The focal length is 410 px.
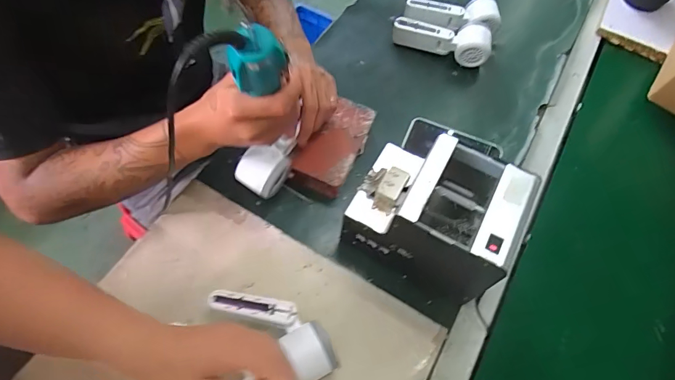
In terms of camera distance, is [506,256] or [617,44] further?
[617,44]

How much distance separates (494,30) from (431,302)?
501 mm

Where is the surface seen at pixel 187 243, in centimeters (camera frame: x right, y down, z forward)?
(-19.7, 7.0, 53.7)

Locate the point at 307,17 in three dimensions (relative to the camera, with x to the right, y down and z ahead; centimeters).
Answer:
(-9.2, -53.1, 125.9)

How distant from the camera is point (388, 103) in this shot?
66.3 cm

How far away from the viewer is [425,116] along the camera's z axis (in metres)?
0.661

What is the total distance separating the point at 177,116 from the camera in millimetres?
449

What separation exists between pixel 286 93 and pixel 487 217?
0.792 feet

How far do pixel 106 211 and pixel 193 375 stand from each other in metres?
0.954

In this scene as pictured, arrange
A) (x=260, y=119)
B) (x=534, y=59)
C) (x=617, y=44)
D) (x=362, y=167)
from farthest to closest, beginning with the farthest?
(x=617, y=44) → (x=534, y=59) → (x=362, y=167) → (x=260, y=119)

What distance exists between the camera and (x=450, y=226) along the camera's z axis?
496 mm

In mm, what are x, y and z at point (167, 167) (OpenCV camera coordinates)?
(-197, -26, 472)

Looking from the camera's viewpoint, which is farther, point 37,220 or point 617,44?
point 617,44

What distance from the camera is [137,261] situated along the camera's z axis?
51.4 cm

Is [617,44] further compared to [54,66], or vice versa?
[617,44]

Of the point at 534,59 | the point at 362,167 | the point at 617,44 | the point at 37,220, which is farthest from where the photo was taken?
the point at 617,44

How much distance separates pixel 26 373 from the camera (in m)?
0.455

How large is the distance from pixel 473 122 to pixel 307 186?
0.921 ft

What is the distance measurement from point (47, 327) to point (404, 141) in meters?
0.494

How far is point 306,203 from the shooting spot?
1.927 feet

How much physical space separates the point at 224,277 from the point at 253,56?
302mm

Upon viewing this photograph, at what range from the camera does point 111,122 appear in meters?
0.635

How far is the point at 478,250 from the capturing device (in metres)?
0.411
